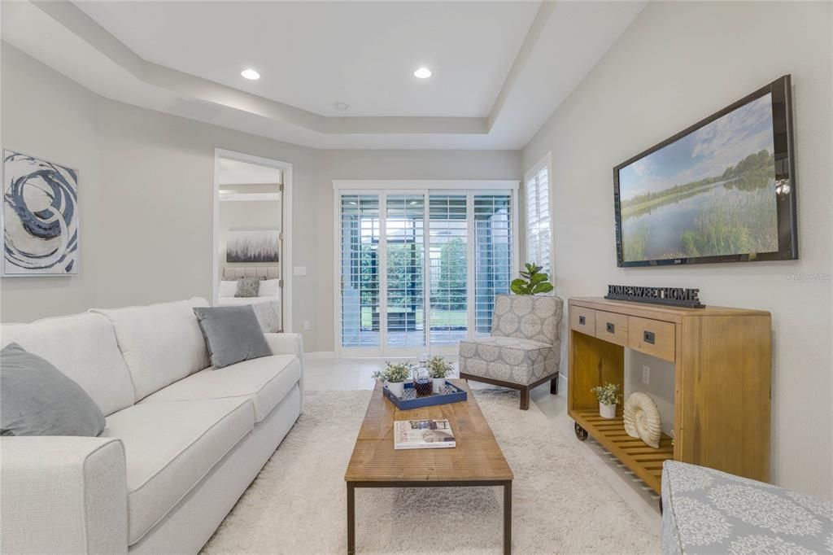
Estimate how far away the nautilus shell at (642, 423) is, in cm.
199.3
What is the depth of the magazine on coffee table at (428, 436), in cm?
167.6
